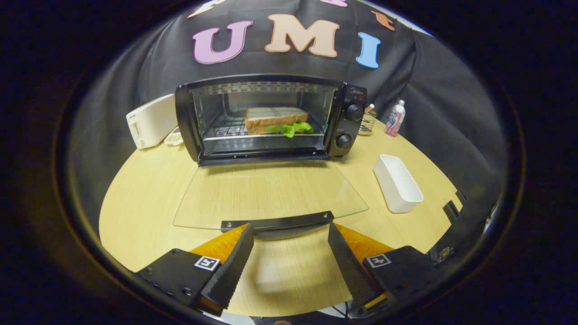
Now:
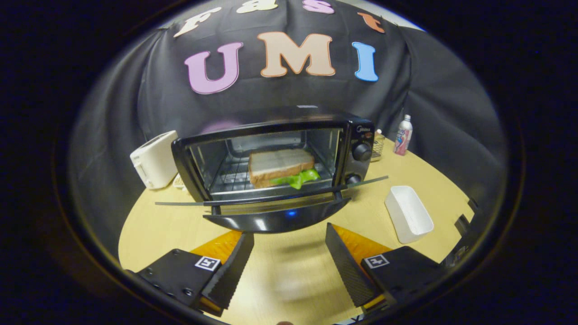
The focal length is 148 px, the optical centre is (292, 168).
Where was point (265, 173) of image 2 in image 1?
[261, 119]
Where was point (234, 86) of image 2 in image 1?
[237, 57]
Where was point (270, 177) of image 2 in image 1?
[265, 123]
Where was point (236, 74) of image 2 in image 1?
[241, 47]
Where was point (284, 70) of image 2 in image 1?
[288, 47]
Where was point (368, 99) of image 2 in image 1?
[366, 83]
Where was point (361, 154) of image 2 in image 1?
[353, 112]
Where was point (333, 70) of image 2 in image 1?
[335, 52]
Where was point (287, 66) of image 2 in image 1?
[291, 44]
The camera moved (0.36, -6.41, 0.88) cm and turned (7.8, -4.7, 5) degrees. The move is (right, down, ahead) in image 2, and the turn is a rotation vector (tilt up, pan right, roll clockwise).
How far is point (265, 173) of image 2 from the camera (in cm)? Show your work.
Same point in image 1: (261, 119)
Lens distortion: too large to triangulate
Depth: about 23.2 cm
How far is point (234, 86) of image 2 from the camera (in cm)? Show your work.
Same point in image 1: (237, 57)
Lens distortion: too large to triangulate
Depth: about 54.1 cm
